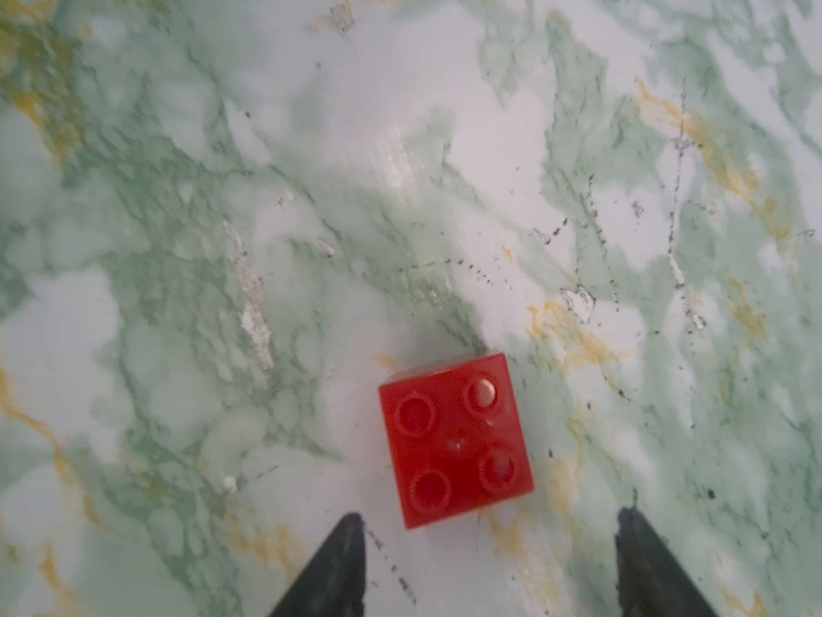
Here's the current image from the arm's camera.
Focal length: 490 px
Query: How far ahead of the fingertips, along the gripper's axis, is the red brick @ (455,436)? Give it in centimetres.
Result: 2.6 centimetres
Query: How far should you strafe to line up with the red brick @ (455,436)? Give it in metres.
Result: Left 0.011 metres
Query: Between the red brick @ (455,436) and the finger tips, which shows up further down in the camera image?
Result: The finger tips
